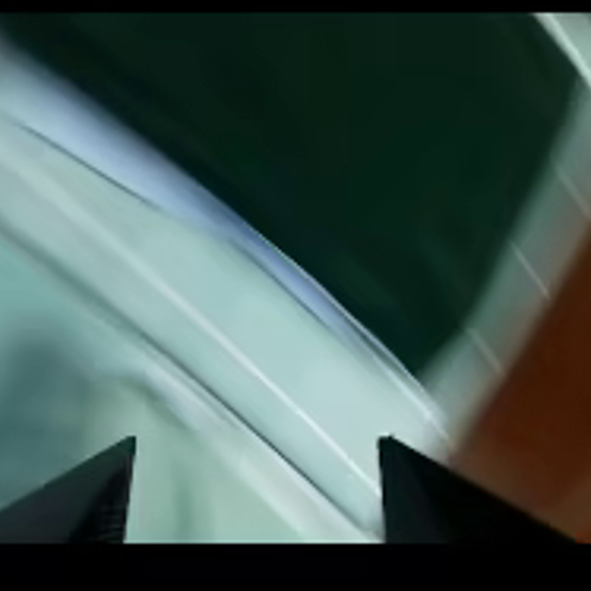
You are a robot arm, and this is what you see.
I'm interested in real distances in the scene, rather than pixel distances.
Prompt: How far is the spot at pixel [308, 491] located from the spot at pixel [276, 292]? Reply in plain English.
Response: Roughly 12.6 cm.

Prompt: Is it the spot at pixel [523, 184] or the spot at pixel [71, 184] that's closer to the camera? Reply in plain English.
Response: Closer: the spot at pixel [71, 184]

Prompt: How far away from the viewer does the spot at pixel [314, 207] sit? Reply in plain English.
Response: It's about 41.1 cm away.

